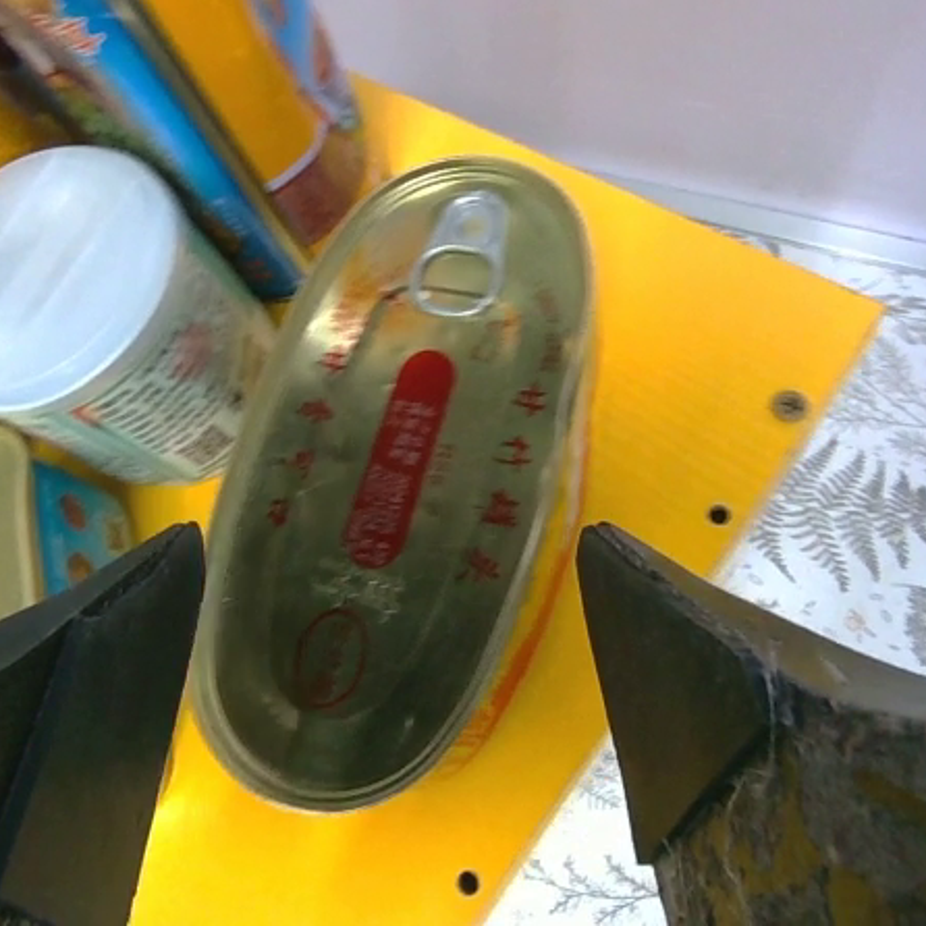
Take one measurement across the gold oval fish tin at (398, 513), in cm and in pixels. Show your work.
Real size ≈ 14.3 cm
Edges: (296, 806), (520, 169)
Size in pixels = √((520 - 296)² + (806 - 169)²) = 675 px
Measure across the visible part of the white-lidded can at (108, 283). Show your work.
Real size ≈ 6.4 cm
Edges: (39, 434), (157, 178)
Size in pixels = √((157 - 39)² + (434 - 178)²) = 282 px
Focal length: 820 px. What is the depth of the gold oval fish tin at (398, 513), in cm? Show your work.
Depth = focal length × real size / size in pixels = 820 × 14.3 / 675 = 17.4 cm
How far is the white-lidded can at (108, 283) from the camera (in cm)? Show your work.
Depth = focal length × real size / size in pixels = 820 × 6.4 / 282 = 18.6 cm
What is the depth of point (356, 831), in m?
0.191
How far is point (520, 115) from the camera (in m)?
0.621
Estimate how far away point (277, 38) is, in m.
0.178
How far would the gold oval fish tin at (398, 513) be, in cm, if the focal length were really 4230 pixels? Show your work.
Depth = focal length × real size / size in pixels = 4230 × 14.3 / 675 = 89.6 cm
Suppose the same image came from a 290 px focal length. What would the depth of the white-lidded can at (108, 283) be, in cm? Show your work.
Depth = focal length × real size / size in pixels = 290 × 6.4 / 282 = 6.6 cm
